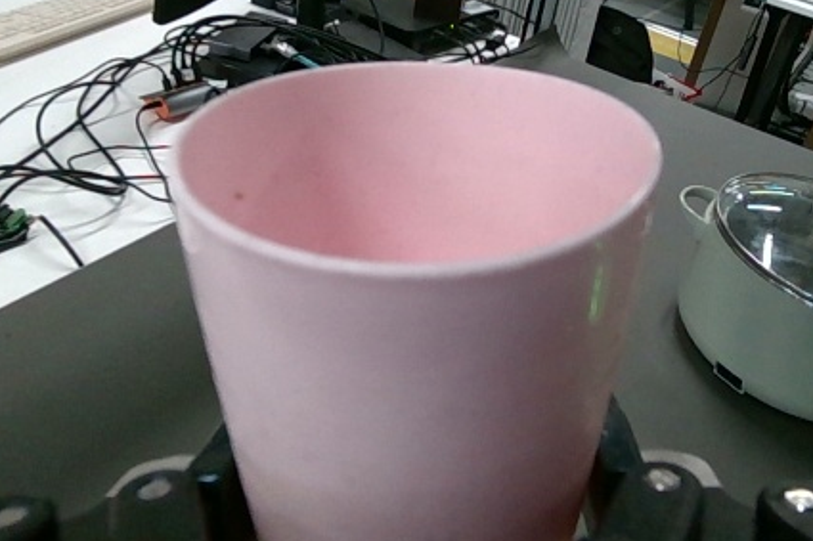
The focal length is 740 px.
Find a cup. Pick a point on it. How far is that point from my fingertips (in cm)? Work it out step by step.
Where the fingertips would meet: pixel (432, 443), depth: about 16.4 cm
Cup: pixel (417, 308), depth: about 7.8 cm
Ahead = object depth - fingertip depth = 7.8 - 16.4 = -8.6 cm
Right of the fingertips: about 0.4 cm
Down from the fingertips: about -4.7 cm
Total distance = sqrt(ahead^2 + right^2 + down^2) = sqrt((-8.6)^2 + 0.4^2 + (-4.7)^2) = 9.8 cm
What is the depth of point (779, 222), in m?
0.704
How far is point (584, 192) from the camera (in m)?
0.125
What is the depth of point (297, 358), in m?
0.085
